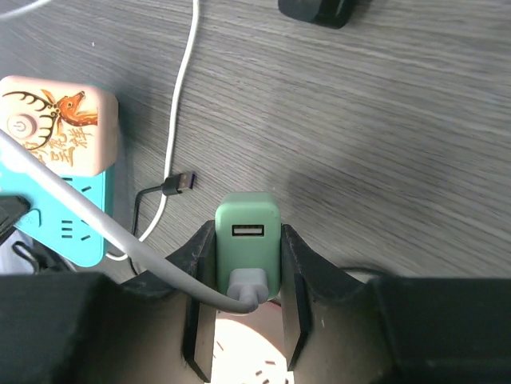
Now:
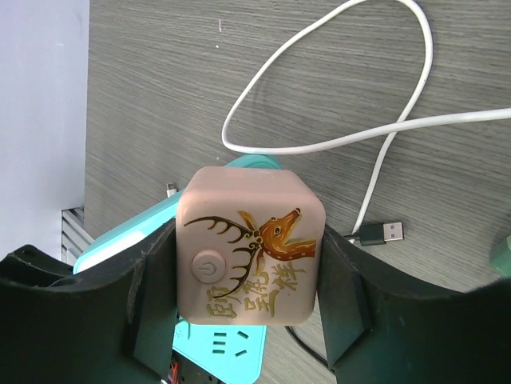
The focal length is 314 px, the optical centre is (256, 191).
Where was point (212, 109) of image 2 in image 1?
[71, 63]
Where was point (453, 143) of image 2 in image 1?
[220, 96]
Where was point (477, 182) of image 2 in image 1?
[237, 134]
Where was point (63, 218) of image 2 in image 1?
out of view
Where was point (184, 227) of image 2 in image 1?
moved
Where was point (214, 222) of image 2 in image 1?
moved
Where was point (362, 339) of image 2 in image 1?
on the gripper
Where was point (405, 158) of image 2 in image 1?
[192, 111]
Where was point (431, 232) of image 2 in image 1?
[213, 182]
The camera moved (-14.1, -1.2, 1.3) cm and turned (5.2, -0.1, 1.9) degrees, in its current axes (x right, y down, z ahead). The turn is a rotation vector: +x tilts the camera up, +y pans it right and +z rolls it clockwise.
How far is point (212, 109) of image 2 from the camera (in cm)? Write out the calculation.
Match in image 1: (71, 63)
Lens distortion: small
Without the rotation = (71, 63) rotated by (-5.2, 0.1, -1.9) degrees = (74, 101)
Shift in x = 74 - 212 = -138 px
Pixels from centre = 74 - 256 = -182 px
Depth = (focal length · move right - pixels from centre · move ahead) / shift = (314 · (-14.1) - (-182) · 1.3) / (-138) = (-4427.4 - (-236.6)) / (-138) = -4190.8 / (-138) = 30.4 cm
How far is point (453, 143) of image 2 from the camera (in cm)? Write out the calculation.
Match in image 1: (220, 96)
Lens distortion: small
Without the rotation = (220, 96) rotated by (-5.2, 0.1, -1.9) degrees = (219, 128)
Shift in x = 219 - 453 = -234 px
Pixels from centre = 219 - 256 = -37 px
Depth = (focal length · move right - pixels from centre · move ahead) / shift = (314 · (-14.1) - (-37) · 1.3) / (-234) = (-4427.4 - (-48.1)) / (-234) = -4379.3 / (-234) = 18.7 cm
